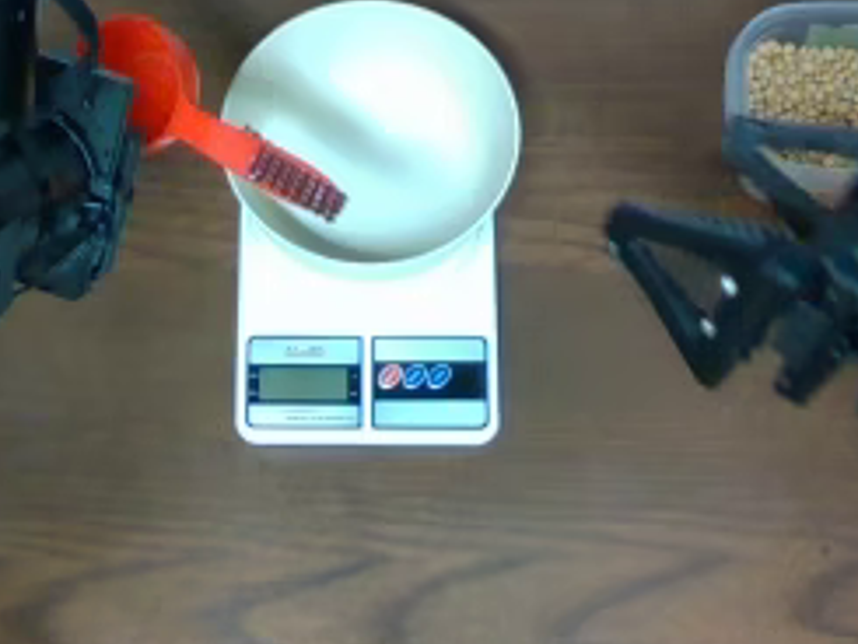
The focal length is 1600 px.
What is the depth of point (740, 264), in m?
0.592
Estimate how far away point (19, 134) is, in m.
0.644
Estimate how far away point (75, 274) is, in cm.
70.4
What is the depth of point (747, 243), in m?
0.591
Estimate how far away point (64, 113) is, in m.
0.681
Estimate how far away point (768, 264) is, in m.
0.581
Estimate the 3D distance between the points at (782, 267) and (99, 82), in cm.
28.6
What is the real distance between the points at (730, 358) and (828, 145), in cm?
12.8
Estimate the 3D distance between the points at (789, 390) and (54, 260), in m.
0.313
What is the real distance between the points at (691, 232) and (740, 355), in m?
0.050
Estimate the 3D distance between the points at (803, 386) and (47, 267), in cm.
32.1
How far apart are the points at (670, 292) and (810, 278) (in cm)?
5.5
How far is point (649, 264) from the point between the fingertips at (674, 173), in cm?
6.0
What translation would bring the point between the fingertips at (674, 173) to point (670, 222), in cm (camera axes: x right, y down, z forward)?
-1.5, 2.6, -5.5
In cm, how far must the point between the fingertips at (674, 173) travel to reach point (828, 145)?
6.7
